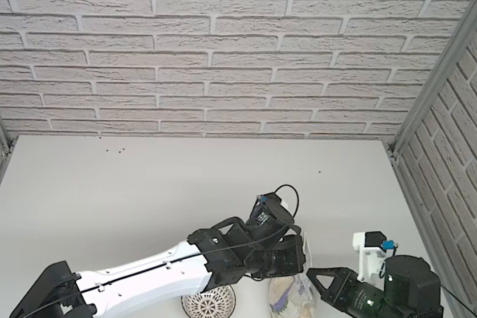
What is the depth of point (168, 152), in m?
1.219
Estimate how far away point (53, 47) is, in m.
1.017
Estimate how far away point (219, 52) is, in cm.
102.9
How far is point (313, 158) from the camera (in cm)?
122.1
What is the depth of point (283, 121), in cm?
120.1
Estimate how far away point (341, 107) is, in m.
1.163
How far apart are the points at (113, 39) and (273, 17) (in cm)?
38.2
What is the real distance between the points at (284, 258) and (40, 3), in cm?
76.4
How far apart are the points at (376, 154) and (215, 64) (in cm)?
57.0
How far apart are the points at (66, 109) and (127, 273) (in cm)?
77.4
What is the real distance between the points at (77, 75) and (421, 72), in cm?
89.5
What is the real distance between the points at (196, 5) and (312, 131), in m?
0.529
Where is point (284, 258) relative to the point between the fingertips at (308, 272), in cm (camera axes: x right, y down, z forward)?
-6.2, -4.0, -7.4
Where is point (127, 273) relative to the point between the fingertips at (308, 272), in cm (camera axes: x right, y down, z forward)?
-30.1, -5.3, -25.1
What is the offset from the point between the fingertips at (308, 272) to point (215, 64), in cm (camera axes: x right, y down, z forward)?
-14.7, -46.9, 29.0
